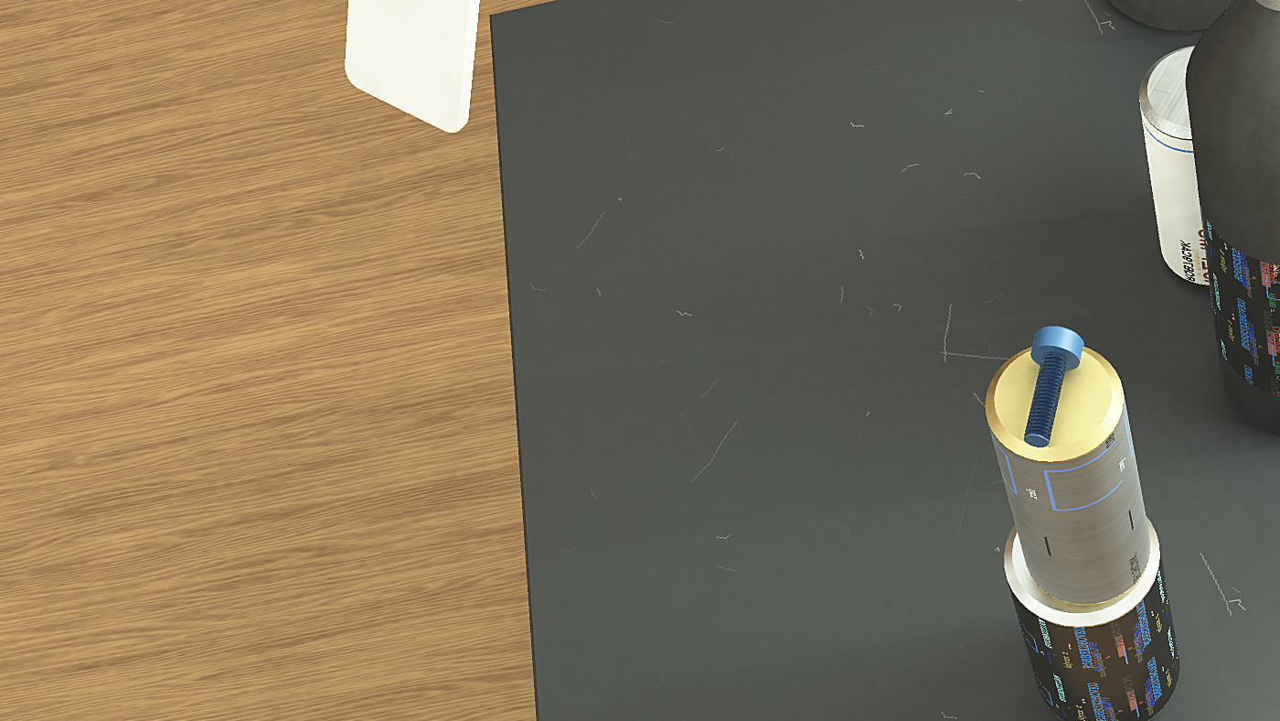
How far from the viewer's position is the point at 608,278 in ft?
4.746

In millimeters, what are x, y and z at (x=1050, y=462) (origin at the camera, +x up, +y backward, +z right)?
(-39, -1044, 156)

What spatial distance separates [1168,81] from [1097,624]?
0.882 ft

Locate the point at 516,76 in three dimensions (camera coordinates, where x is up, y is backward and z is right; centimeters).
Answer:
(15.9, -153.2, -6.9)

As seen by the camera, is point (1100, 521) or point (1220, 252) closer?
point (1100, 521)

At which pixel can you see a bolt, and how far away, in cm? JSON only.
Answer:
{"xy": [1053, 363], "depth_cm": 104.4}

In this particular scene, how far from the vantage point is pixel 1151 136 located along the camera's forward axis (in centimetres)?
126.8

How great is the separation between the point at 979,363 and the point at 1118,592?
24.5cm

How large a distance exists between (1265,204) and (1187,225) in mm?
173

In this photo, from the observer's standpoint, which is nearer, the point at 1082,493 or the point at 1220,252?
the point at 1082,493

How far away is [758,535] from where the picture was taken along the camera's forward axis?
1346 millimetres

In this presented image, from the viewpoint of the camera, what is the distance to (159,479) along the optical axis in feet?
7.743

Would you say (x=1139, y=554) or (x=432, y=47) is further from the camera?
(x=432, y=47)

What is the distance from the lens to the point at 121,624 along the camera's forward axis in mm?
2294

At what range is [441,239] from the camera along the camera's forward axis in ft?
7.942

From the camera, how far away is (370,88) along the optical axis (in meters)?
1.323

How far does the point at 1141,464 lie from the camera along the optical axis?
1.316 metres

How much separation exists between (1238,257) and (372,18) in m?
0.417
